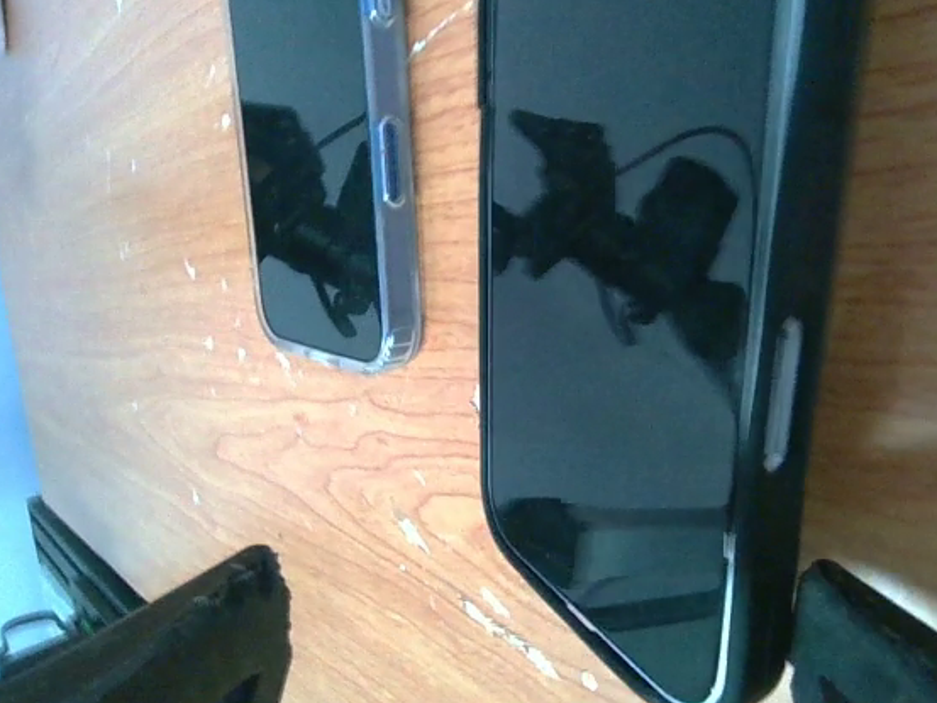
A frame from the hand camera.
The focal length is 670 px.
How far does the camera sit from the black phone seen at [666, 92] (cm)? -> 8.7cm.
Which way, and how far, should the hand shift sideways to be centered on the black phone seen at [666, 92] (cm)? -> Right: 1.6cm.
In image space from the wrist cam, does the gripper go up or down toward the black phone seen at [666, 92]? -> Up.
